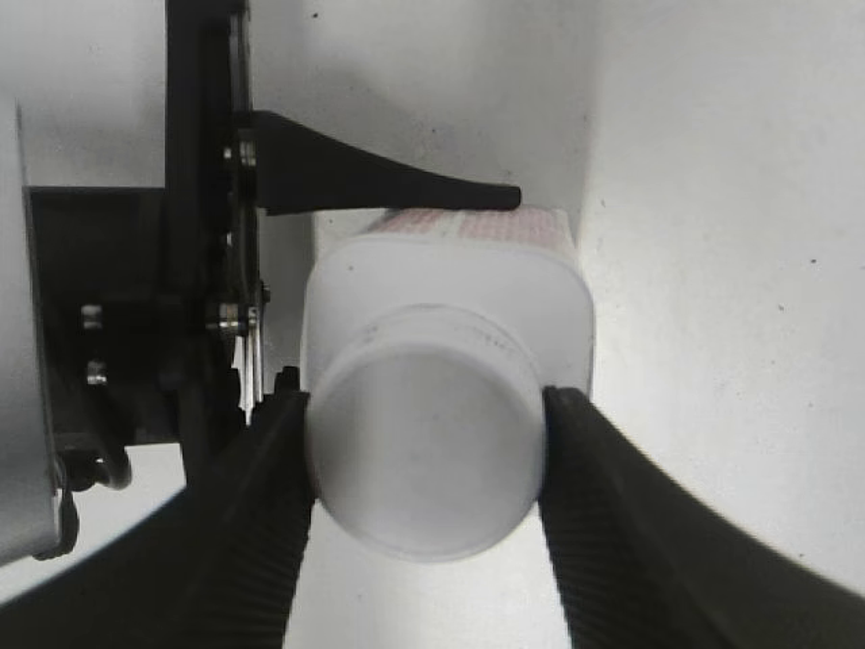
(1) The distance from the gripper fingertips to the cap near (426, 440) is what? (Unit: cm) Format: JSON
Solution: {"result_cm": 2.4}
